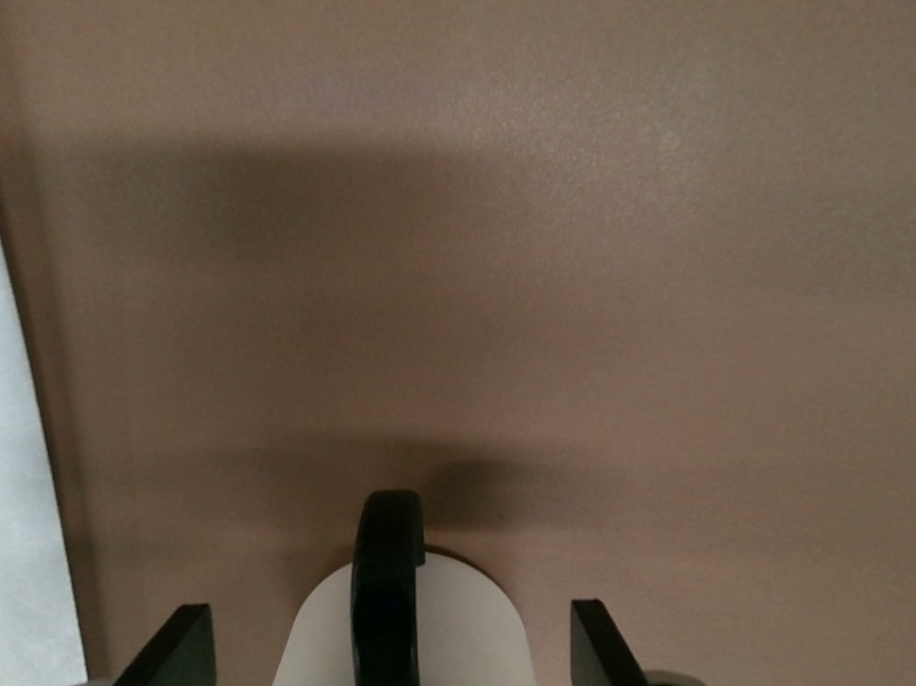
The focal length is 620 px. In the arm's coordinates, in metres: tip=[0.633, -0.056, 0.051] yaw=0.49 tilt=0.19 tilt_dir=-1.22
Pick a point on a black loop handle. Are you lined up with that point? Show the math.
Black loop handle: pixel (389, 587)
Spot straight below the gripper: (393, 611)
Error right in the picture ≈ 0.000 m
Error up in the picture ≈ 0.011 m
Picture right, in the arm's axes = (cos(yaw), sin(yaw)) = (cos(0.49), sin(0.49)) = (0.882, 0.471)
Picture up, in the arm's axes = (-sin(yaw), cos(yaw)) = (-0.471, 0.882)
Move = error right × picture right + error up × picture up = 0.000 × (0.882, 0.471) + 0.011 × (-0.471, 0.882) = (-0.005, 0.010) m
Target = tip + move = (0.633, -0.056) + (-0.005, 0.010) = (0.628, -0.046) m
Length of the move = √((-0.005)² + 0.010²) = 0.011 m
Lined up (within 0.02 m)? 0.011 < 0.02, so yes
